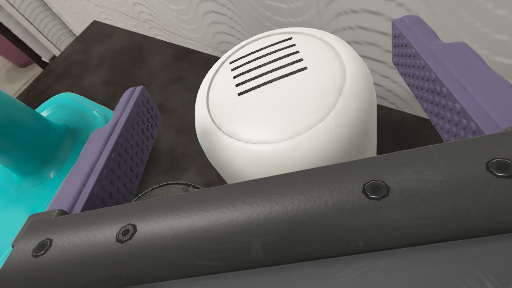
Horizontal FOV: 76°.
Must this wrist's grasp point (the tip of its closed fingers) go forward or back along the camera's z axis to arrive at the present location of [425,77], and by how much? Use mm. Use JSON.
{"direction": "back", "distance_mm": 42}

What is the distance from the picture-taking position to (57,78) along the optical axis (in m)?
0.474

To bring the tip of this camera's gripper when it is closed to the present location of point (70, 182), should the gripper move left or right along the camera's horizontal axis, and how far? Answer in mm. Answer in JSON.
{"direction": "left", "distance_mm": 66}

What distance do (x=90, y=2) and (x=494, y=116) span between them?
1.198 meters

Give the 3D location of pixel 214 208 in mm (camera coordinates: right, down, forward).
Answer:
(-8, 13, 66)

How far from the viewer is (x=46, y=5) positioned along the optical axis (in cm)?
145.7

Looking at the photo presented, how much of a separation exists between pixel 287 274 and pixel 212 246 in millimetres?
15

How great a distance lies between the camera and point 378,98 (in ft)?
1.658

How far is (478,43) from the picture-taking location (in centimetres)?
33.1

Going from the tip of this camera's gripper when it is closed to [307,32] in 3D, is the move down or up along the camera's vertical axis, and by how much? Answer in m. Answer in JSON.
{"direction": "up", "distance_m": 0.033}

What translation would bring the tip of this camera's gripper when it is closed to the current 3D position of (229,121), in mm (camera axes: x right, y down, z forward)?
(-18, 20, 24)

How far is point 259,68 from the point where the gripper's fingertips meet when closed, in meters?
0.036

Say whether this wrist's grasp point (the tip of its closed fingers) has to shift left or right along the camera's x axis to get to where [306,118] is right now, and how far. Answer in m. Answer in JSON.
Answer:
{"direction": "right", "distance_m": 0.021}

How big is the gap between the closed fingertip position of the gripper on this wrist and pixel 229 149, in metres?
0.043

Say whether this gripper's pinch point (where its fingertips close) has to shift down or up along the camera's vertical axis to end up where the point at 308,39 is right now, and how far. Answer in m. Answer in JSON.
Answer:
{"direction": "up", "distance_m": 0.028}

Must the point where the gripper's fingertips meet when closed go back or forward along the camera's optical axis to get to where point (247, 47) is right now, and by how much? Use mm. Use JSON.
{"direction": "forward", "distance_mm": 49}

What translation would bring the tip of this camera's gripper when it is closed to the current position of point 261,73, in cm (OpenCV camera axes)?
(-0.1, -0.7, 3.2)

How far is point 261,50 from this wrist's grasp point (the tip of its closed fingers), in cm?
5.1

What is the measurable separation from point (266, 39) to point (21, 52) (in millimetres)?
2269

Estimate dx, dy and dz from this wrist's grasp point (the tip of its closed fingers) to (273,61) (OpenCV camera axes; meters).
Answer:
(0.006, -0.015, 0.036)
